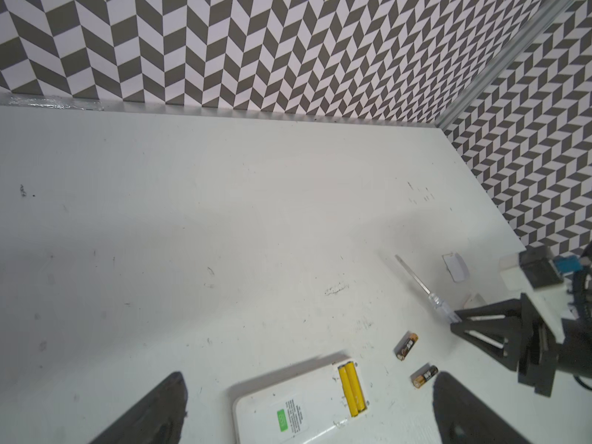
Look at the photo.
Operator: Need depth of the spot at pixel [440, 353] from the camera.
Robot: Its depth is about 332 millimeters.
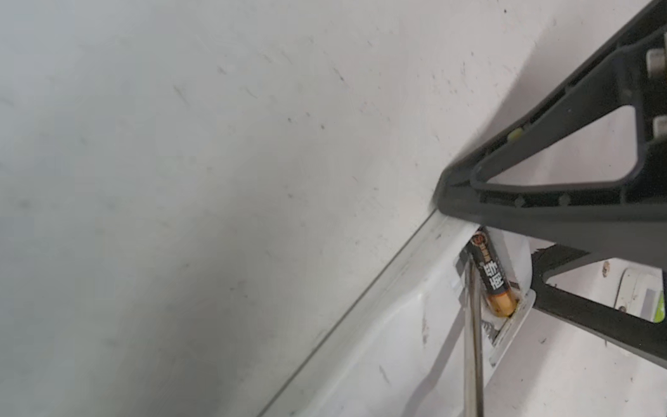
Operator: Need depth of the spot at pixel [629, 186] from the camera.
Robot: Its depth is about 74 millimeters.
